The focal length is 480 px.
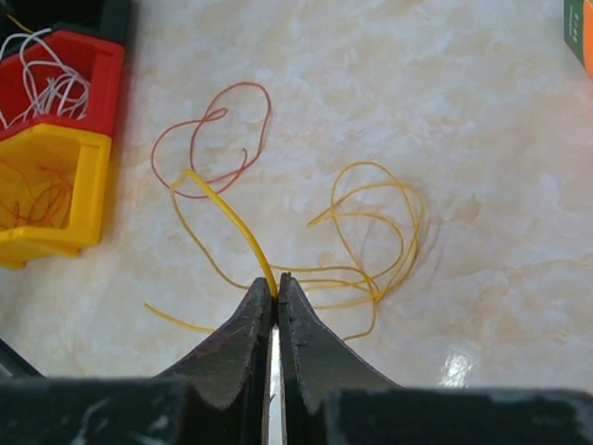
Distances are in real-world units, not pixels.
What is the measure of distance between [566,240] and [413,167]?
0.116 m

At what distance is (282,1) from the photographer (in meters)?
0.494

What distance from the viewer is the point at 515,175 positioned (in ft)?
1.090

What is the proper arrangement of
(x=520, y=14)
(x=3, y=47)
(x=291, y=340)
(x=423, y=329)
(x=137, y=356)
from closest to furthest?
(x=291, y=340)
(x=423, y=329)
(x=520, y=14)
(x=137, y=356)
(x=3, y=47)

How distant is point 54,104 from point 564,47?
552 millimetres

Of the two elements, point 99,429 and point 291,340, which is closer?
point 99,429

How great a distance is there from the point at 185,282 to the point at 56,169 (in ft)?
0.731

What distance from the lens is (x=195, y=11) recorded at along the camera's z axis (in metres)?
0.555

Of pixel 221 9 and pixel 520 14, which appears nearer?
pixel 520 14

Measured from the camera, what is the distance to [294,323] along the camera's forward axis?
0.339ft

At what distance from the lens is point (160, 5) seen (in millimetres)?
591

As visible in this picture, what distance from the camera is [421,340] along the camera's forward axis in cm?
32.5

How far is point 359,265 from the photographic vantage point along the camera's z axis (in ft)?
1.190

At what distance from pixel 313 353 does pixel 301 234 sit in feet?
1.003

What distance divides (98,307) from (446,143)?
0.356m

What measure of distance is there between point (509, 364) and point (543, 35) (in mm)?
239

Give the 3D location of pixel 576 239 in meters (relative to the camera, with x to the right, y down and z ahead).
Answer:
(0.175, 0.011, 0.302)

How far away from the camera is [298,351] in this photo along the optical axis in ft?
0.291

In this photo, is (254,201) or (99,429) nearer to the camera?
(99,429)

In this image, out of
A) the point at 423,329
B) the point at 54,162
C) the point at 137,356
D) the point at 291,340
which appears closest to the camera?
the point at 291,340

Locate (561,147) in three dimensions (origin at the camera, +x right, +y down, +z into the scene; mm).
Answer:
(178, -51, 325)

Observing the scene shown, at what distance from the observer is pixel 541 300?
300 mm

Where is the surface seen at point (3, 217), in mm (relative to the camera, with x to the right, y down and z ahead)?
(-341, -6, 553)
